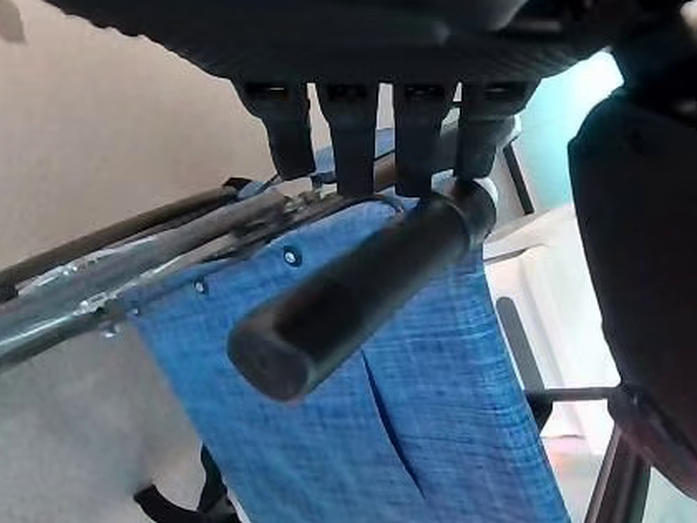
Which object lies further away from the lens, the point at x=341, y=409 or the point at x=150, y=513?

the point at x=150, y=513

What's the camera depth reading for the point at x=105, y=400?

roughly 0.896 m

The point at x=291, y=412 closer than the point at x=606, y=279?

no

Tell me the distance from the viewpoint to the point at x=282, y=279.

roughly 0.379 m

